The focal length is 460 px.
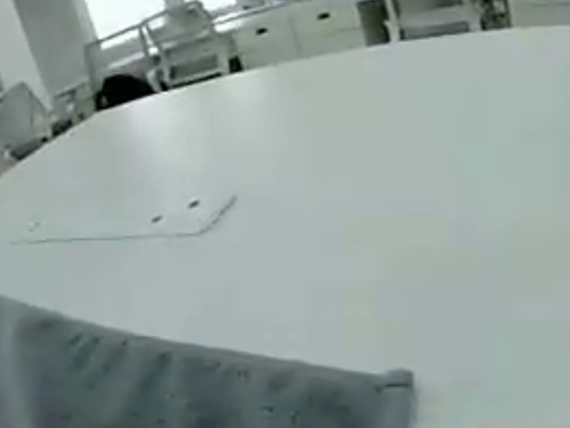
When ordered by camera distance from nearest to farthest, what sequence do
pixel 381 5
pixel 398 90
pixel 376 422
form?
pixel 376 422
pixel 398 90
pixel 381 5

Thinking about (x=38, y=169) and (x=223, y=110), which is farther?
(x=38, y=169)

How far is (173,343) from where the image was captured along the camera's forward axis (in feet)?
0.751

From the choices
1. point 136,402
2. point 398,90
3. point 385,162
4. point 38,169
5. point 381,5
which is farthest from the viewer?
point 381,5

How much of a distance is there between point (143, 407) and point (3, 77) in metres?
4.910

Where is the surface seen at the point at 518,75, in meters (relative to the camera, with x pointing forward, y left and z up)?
(0.456, -0.259, 0.158)

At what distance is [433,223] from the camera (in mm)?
259

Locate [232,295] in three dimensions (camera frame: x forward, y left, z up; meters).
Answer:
(0.254, 0.029, -0.045)

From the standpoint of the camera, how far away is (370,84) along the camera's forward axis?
56.7cm

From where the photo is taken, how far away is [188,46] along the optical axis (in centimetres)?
282.0

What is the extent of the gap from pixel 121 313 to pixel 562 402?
0.794 feet

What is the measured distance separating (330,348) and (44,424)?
0.492ft

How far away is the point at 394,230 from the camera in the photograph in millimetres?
266

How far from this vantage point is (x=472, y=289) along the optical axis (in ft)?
0.664

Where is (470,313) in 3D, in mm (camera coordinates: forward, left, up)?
(190, -82, -43)

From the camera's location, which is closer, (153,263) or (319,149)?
(153,263)

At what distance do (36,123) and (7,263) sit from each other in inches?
127.18

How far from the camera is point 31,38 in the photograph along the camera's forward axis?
3.674 meters

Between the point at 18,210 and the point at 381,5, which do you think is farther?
the point at 381,5

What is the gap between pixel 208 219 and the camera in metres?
0.349

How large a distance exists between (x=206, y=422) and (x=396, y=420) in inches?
3.07

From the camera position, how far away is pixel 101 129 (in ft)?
2.870

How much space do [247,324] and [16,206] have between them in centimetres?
52.2
